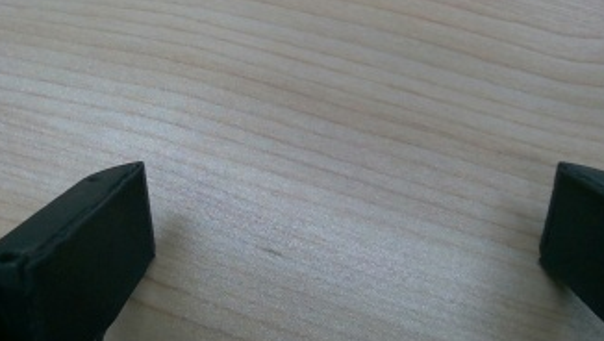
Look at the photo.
What depth does the camera see the point at (354,204) at? I need it in centimetres.

The camera is 10.3 cm from the point at (354,204).

depth from camera for the point at (506,243)
I need it in centimetres.

The depth is 9.8 cm.

Where along the depth axis is the point at (195,167), counting from the camera? I need it in centimetres.

The point at (195,167) sits about 10.8 cm away.

How much farther off is the point at (210,75) than the point at (495,228)? I need it in centimetres.

The gap is 2.0 cm.

Please tell me the depth of the point at (482,156) as seen from the camera. I need it in centimetres.

10.7 cm.

Quick sanity check: the point at (493,232) more than 15 cm out from the camera?

No.

